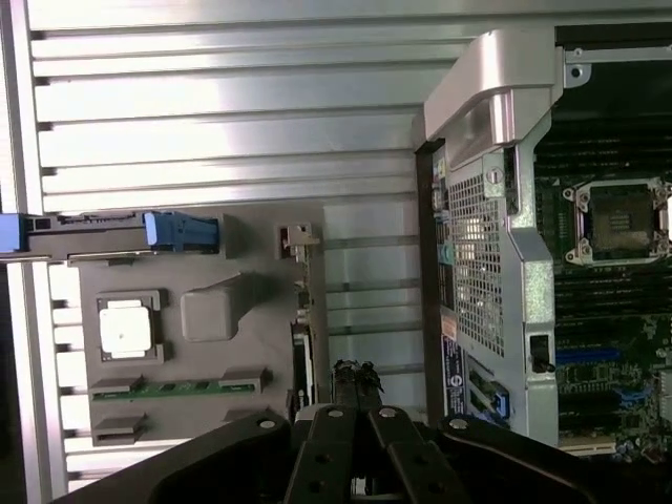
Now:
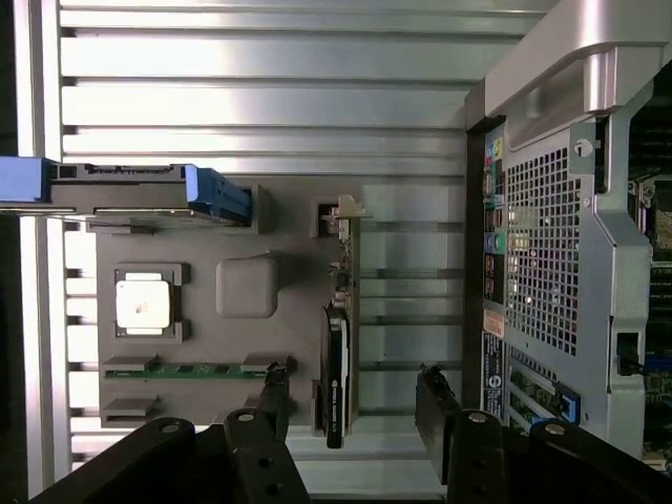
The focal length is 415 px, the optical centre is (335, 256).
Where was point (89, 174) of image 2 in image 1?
[62, 225]
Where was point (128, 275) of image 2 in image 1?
[110, 303]
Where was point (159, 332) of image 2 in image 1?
[141, 354]
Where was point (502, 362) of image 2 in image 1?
[462, 363]
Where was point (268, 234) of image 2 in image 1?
[237, 258]
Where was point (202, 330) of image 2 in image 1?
[182, 350]
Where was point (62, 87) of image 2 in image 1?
[39, 132]
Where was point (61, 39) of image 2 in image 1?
[35, 88]
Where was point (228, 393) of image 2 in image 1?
[210, 406]
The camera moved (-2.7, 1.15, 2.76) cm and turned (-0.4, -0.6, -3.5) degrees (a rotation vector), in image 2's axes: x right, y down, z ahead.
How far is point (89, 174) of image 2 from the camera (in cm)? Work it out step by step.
Match in image 1: (62, 225)
Lens distortion: small
Corrected for the turn = (62, 225) rotated by (0.4, 0.6, 3.5) degrees = (70, 206)
Disparity in y = 206 - 174 = 32 px
Pixels from centre = 206 - 256 = -50 px
Depth = (focal length * move down - pixels from centre * move ahead) / disparity = (415 * 1.15 - (-50) * 2.76) / 32 = (477.25 - (-138)) / 32 = 615.25 / 32 = 19.2 cm
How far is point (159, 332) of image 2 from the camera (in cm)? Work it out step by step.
Match in image 1: (141, 354)
Lens distortion: small
Corrected for the turn = (141, 354) rotated by (0.4, 0.6, 3.5) degrees = (141, 339)
Disparity in x = 141 - 159 = -18 px
Pixels from centre = 141 - 335 = -194 px
Depth = (focal length * move right - pixels from centre * move ahead) / disparity = (415 * (-2.7) - (-194) * 2.76) / (-18) = (-1120.5 - (-535.44)) / (-18) = -585.06 / (-18) = 32.5 cm
